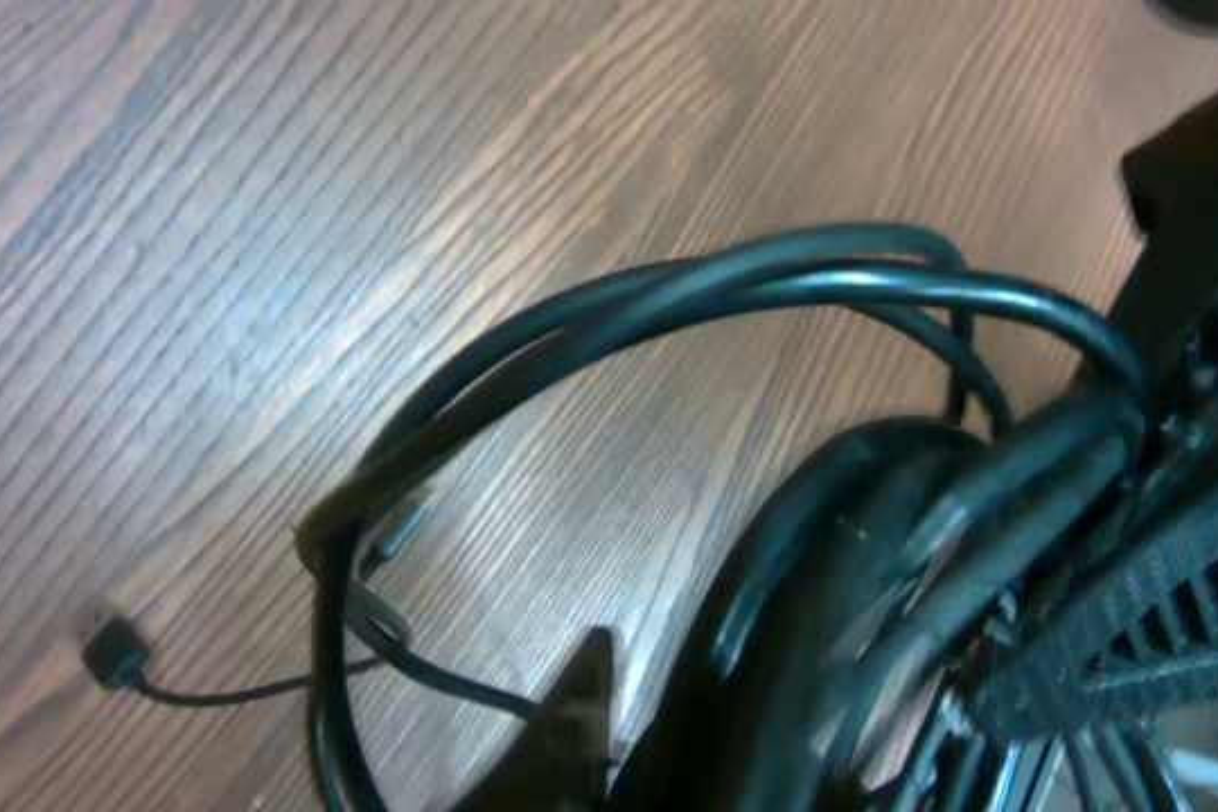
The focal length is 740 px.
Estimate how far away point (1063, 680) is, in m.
0.101
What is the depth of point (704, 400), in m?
0.346
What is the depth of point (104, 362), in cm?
24.7
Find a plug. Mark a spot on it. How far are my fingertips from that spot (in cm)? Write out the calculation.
Where the fingertips would meet: pixel (667, 667), depth ~ 9.5 cm
Plug: pixel (113, 643), depth ~ 24.1 cm
Ahead = object depth - fingertip depth = 24.1 - 9.5 = 14.6 cm
Right of the fingertips ~ -18.6 cm
Down from the fingertips ~ 4.5 cm
Total distance = sqrt(ahead**2 + right**2 + down**2) = sqrt(14.6**2 + (-18.6)**2 + 4.5**2) = 24.1 cm
